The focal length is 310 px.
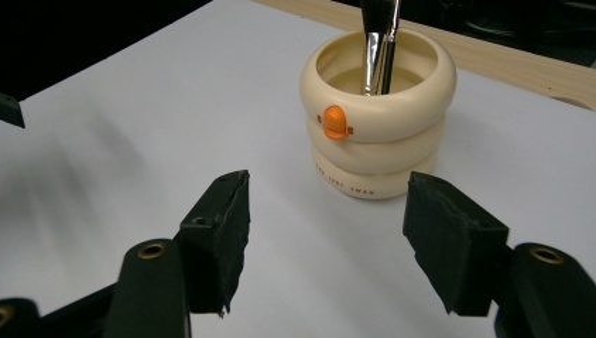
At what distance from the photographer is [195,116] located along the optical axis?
14.11 inches

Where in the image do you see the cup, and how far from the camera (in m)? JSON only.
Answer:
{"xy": [377, 113], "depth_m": 0.178}

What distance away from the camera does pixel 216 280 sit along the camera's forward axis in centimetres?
7.1

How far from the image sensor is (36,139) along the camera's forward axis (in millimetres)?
385

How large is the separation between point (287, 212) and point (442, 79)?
0.488ft

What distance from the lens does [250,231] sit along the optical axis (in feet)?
0.819

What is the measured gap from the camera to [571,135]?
253 mm

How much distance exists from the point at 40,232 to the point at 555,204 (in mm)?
437

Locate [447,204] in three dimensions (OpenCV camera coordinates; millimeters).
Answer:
(38, 9, 78)

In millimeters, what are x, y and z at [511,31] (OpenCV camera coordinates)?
(1017, -651, 1449)

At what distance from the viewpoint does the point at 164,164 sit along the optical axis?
0.317 m

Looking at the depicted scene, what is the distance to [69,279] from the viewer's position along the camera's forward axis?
0.253 meters

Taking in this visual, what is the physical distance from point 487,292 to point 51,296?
30.9cm

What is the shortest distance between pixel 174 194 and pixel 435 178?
253 millimetres

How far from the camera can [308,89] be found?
0.658 ft

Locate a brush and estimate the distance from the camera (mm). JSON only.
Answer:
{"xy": [380, 43], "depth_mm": 215}

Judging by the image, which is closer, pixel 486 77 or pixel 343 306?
pixel 343 306

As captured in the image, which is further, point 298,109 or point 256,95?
point 256,95

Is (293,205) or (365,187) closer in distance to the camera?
(365,187)
